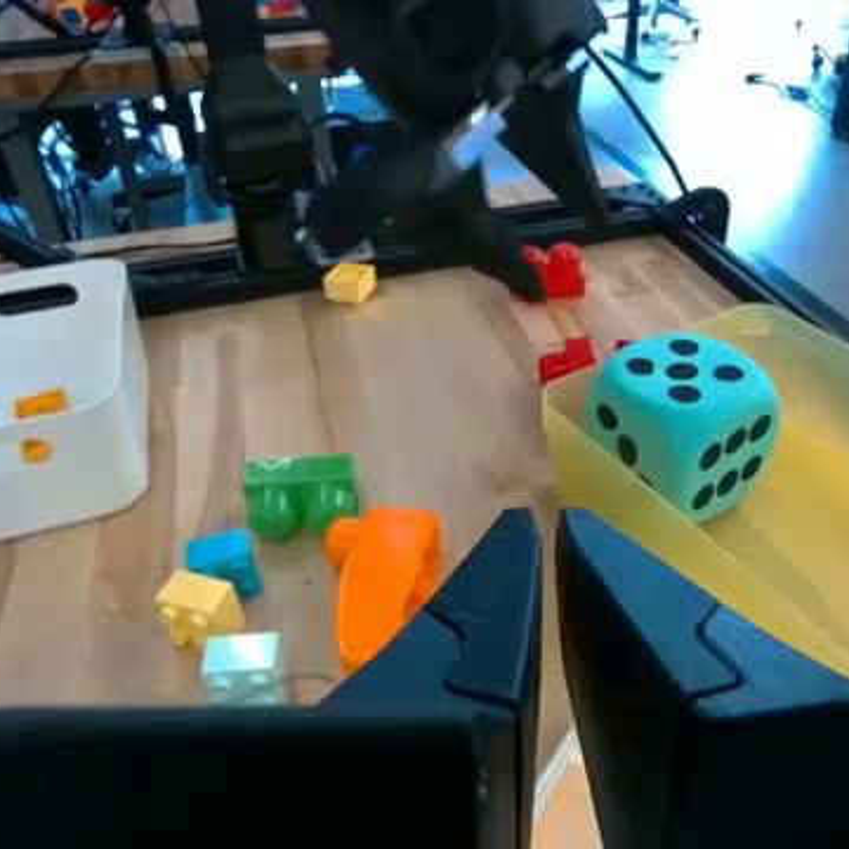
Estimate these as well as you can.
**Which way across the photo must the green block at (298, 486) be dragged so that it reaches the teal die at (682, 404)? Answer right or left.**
Right

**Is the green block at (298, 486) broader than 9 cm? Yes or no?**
No

